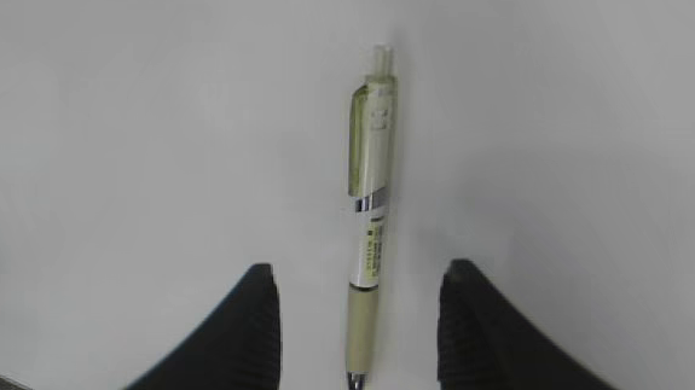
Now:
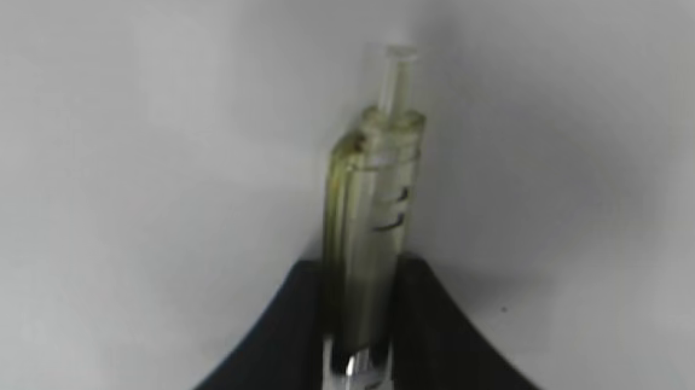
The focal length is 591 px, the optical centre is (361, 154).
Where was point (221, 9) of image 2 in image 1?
[315, 29]
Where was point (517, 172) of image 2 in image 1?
[451, 112]
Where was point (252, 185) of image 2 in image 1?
[322, 115]
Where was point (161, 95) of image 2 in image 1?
[284, 69]
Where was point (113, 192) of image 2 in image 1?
[256, 117]
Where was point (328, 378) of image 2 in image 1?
[353, 217]
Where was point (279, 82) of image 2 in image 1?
[338, 64]
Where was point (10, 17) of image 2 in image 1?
[223, 31]
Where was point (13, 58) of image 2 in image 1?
[221, 50]
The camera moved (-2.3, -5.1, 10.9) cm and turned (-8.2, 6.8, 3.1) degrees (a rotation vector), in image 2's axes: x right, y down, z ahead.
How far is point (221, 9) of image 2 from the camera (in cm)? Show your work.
Same point in image 1: (315, 29)
Lens distortion: small
With the camera's turn undone = (315, 29) rotated by (8.2, -6.8, -3.1) degrees = (230, -61)
Disparity in y = -61 - 9 = -70 px
Pixels from centre = -61 - 154 = -215 px
Depth = (focal length · move down - pixels from centre · move ahead) / disparity = (591 · (-5.1) - (-215) · 10.9) / (-70) = (-3014.1 - (-2343.5)) / (-70) = -670.6 / (-70) = 9.6 cm
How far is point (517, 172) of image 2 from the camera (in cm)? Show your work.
Same point in image 1: (451, 112)
Lens distortion: small
With the camera's turn undone = (451, 112) rotated by (8.2, -6.8, -3.1) degrees = (377, 23)
Disparity in y = 23 - 172 = -149 px
Pixels from centre = 23 - 154 = -131 px
Depth = (focal length · move down - pixels from centre · move ahead) / disparity = (591 · (-5.1) - (-131) · 10.9) / (-149) = (-3014.1 - (-1427.9)) / (-149) = -1586.2 / (-149) = 10.6 cm
